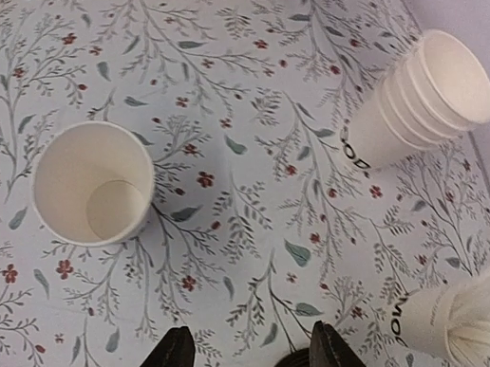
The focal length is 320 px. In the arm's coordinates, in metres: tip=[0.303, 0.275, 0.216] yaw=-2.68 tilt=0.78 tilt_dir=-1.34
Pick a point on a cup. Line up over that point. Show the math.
Cup: pixel (93, 177)
Spot straight below the gripper: (201, 299)
Gap right in the picture: about -0.104 m
Gap up in the picture: about 0.108 m
Picture right, in the arm's axes = (cos(yaw), sin(yaw)) = (cos(-2.68), sin(-2.68)) = (-0.895, -0.445)
Picture up, in the arm's axes = (-sin(yaw), cos(yaw)) = (0.445, -0.895)
Move = gap right * picture right + gap up * picture up = -0.104 * (-0.895, -0.445) + 0.108 * (0.445, -0.895) = (0.141, -0.050) m
New position = tip + move = (0.303, 0.275) + (0.141, -0.050) = (0.444, 0.225) m
Distance to move = sqrt(0.141^2 + (-0.050)^2) = 0.150 m
Already lined up (within 0.02 m)? 0.150 >= 0.02, so no
